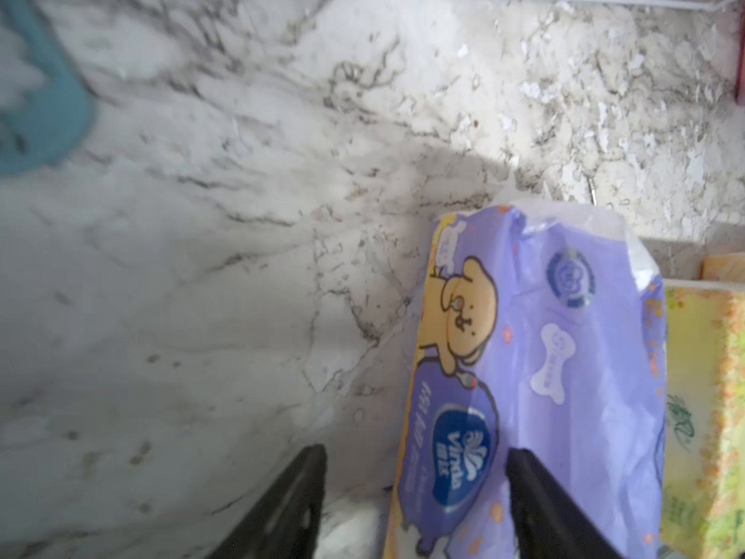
> Is the yellow-green tissue pack less than 20 cm from where the fingers end?
a: Yes
b: No
a
